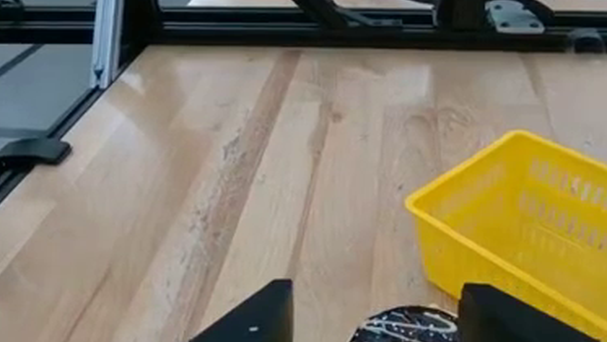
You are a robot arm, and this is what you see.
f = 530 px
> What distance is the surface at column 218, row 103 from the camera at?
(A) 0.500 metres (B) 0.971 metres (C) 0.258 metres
(A) 0.500 metres
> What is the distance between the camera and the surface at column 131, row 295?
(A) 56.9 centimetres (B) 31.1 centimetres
(B) 31.1 centimetres
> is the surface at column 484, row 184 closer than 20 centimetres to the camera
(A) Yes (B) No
(B) No
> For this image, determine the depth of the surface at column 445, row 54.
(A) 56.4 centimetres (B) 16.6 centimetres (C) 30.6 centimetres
(A) 56.4 centimetres
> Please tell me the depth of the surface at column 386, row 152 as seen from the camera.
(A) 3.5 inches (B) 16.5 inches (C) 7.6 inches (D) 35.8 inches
(B) 16.5 inches
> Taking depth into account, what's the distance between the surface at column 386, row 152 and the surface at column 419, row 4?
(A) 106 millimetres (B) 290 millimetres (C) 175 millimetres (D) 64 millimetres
(B) 290 millimetres
